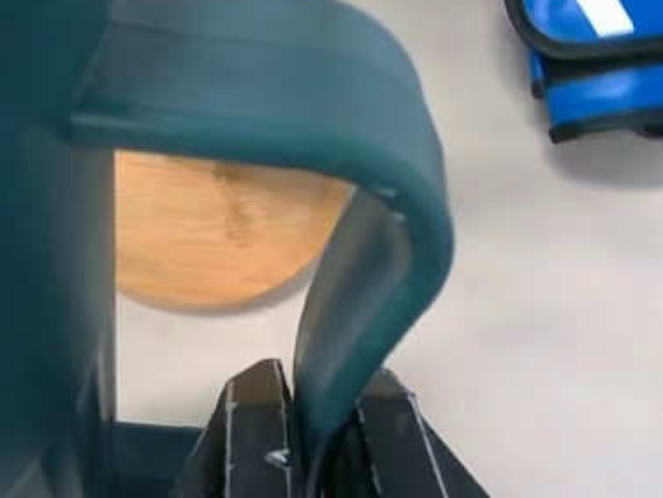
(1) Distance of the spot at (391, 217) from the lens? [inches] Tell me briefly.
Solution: Maybe 2.4 in.
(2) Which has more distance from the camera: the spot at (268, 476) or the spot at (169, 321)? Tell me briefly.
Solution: The spot at (169, 321) is further away.
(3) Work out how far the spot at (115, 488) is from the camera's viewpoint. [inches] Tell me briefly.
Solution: The spot at (115, 488) sits about 3.9 in away.
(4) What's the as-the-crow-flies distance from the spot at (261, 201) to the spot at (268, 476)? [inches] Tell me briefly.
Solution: Just about 7.5 in.
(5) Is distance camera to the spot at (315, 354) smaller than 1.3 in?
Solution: No.
